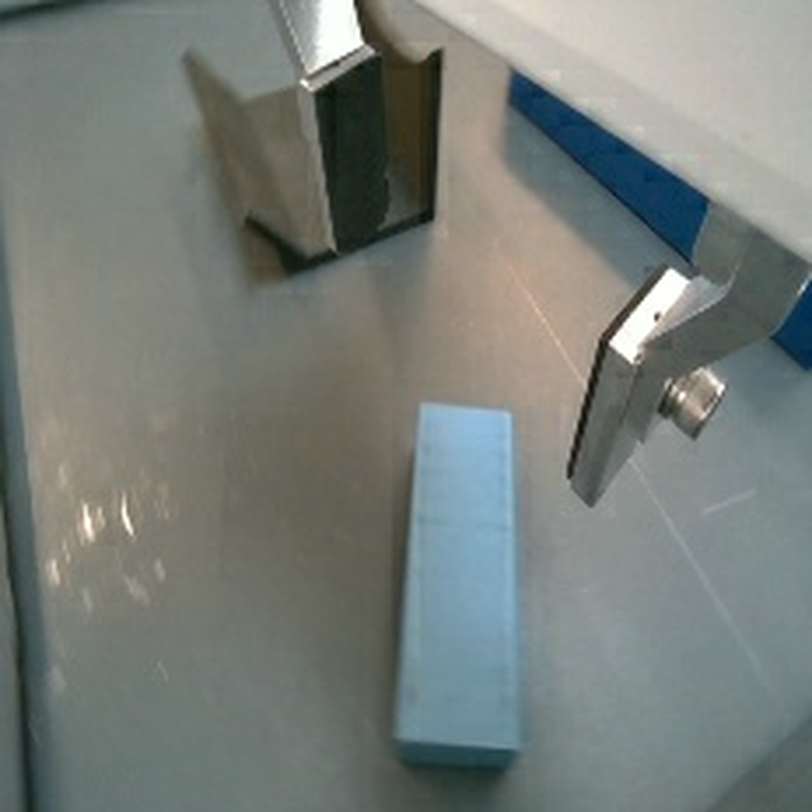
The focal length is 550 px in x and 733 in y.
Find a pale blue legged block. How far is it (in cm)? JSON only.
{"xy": [460, 666], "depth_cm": 18.3}
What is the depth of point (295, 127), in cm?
33.7
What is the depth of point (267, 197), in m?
0.29
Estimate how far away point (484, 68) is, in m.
0.39
